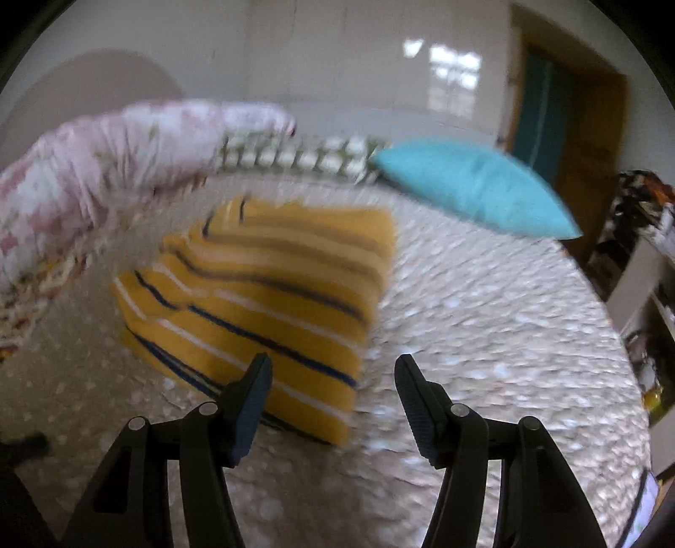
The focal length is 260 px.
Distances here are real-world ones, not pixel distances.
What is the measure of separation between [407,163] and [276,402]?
43.0cm

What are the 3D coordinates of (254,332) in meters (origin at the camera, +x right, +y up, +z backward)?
(-0.049, -0.027, -0.156)

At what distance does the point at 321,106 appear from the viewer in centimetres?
167.6

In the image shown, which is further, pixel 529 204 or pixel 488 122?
pixel 488 122

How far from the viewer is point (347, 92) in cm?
155.9

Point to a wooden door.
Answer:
(590, 138)

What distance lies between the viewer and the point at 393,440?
0.457ft

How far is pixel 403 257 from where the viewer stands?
0.31 m

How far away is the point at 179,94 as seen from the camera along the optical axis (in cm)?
107.7

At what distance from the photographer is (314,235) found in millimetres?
223

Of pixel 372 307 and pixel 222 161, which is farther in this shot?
pixel 222 161

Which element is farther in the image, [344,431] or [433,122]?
[433,122]

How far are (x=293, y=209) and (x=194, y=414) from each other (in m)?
0.23

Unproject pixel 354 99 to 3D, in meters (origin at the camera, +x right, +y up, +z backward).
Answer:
(0.161, 1.464, -1.589)

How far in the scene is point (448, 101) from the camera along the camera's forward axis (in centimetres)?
142.1

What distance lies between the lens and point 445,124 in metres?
1.55

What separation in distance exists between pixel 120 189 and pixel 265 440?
22.14 inches

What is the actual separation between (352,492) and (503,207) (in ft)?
1.55
